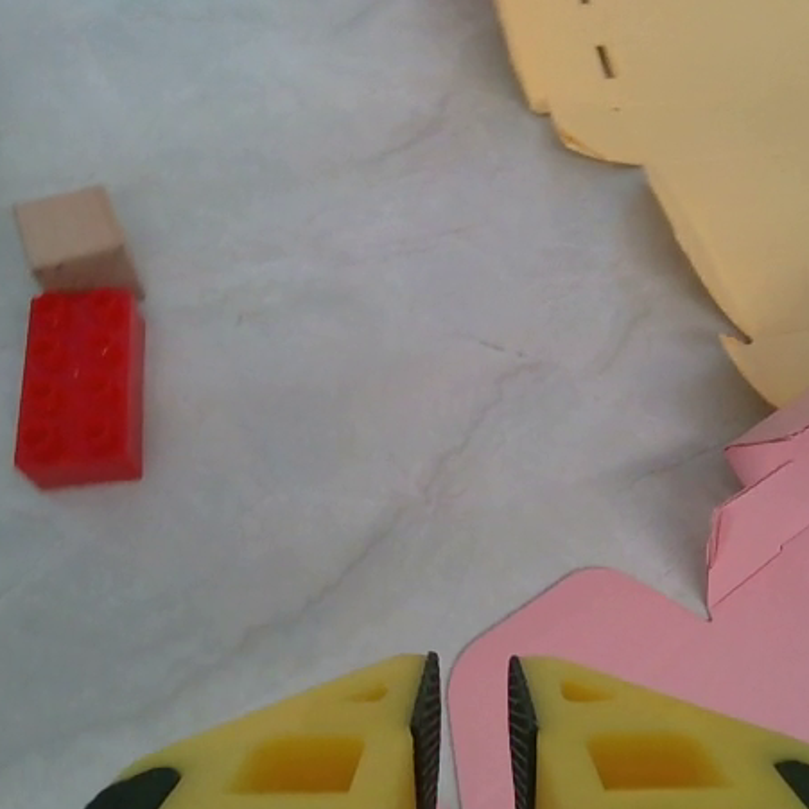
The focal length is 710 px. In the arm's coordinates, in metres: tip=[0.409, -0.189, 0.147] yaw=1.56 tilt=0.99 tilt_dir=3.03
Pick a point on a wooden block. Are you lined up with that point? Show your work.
Wooden block: at (70, 230)
Where the gripper would land if it went straight down: (408, 767)
Gap right in the image ≈ -0.122 m
Gap up in the image ≈ 0.159 m
Image right, in the arm's axes = (cos(yaw), sin(yaw)) = (cos(1.56), sin(1.56)) = (0.011, 1.000)
Image up, in the arm's axes = (-sin(yaw), cos(yaw)) = (-1.000, 0.011)
Move = gap right × image right + gap up × image up = -0.122 × (0.011, 1.000) + 0.159 × (-1.000, 0.011) = (-0.160, -0.120) m
Goal = tip + move = (0.409, -0.189) + (-0.160, -0.120) = (0.249, -0.309) m
Distance to move = √((-0.160)² + (-0.120)²) = 0.200 m
Lined up (within 0.02 m)? 0.200 ≥ 0.02, so no
